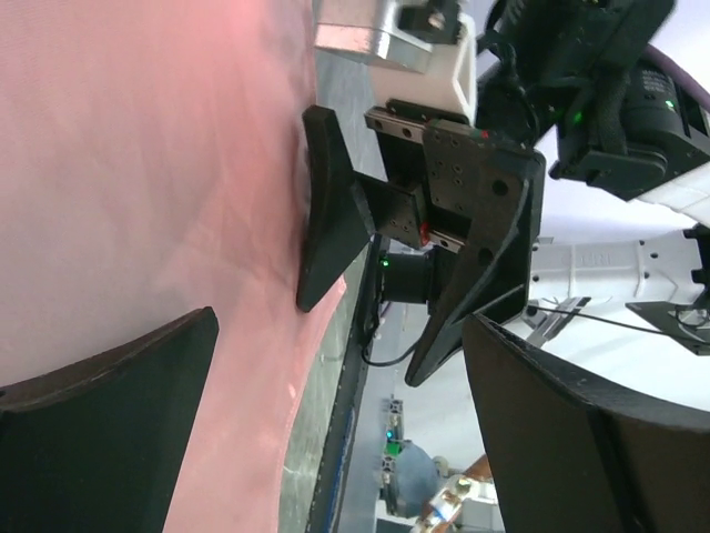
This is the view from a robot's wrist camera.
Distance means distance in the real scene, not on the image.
Going straight from the spot at pixel (140, 47) to the spot at pixel (427, 37) covers 11.2 centimeters.
The direct distance between the spot at pixel (284, 358) and the spot at pixel (450, 312) works out to 10.7 centimeters.
The range from the camera to the spot at pixel (140, 47) is 12.7 centimeters.
The range from the camera to the spot at pixel (284, 358) is 26.2 centimeters.
